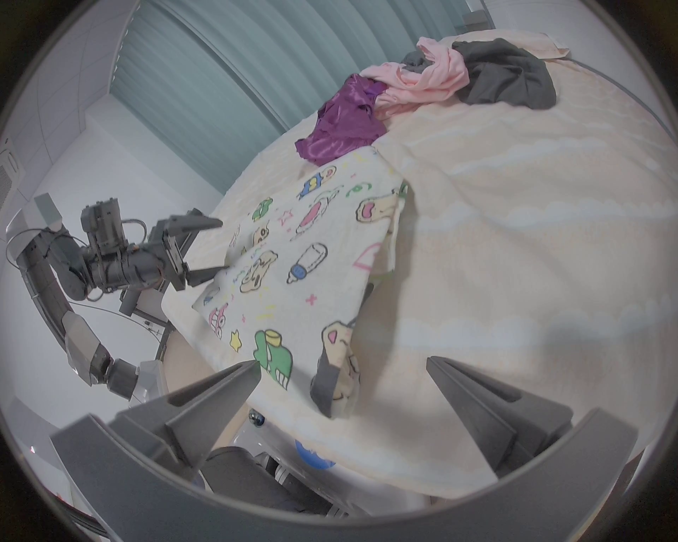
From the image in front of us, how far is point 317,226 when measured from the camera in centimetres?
14.7

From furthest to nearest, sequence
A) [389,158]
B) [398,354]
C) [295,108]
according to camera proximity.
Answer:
[295,108] > [389,158] > [398,354]

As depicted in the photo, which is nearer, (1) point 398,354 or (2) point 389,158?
(1) point 398,354

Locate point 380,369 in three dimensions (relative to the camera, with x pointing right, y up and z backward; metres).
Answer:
(0.025, -0.057, -0.098)

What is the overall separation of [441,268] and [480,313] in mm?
36

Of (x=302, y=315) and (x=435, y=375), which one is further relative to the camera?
(x=302, y=315)

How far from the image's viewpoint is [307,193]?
0.631ft

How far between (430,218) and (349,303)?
0.301 ft

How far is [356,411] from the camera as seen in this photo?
0.305 feet

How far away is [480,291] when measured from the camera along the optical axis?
0.283ft

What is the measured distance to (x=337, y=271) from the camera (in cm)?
11.2

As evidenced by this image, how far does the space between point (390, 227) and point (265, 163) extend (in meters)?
0.896

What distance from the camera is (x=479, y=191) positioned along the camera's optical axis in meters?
0.115

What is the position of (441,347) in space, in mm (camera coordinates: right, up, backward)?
(55, -41, -85)

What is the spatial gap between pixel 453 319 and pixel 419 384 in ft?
0.129

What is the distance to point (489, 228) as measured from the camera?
98 millimetres

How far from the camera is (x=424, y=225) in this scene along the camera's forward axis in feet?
0.417

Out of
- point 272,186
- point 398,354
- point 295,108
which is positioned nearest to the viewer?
point 398,354

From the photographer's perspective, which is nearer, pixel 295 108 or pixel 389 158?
pixel 389 158

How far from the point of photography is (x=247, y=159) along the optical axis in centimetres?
169.4

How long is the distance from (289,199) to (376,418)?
0.232m

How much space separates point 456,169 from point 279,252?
18.1 cm

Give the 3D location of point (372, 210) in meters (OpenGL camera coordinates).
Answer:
(0.024, 0.042, -0.122)
